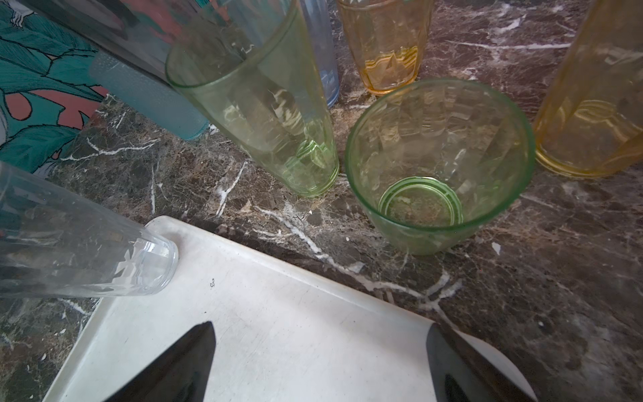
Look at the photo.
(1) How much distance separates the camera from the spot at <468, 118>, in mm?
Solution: 128 mm
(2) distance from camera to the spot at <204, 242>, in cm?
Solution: 25 cm
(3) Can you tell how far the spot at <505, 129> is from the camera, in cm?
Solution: 11 cm
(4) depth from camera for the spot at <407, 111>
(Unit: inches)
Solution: 5 in
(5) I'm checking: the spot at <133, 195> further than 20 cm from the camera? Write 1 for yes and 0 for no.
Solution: 1
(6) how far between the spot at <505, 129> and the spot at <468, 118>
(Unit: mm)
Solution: 22 mm
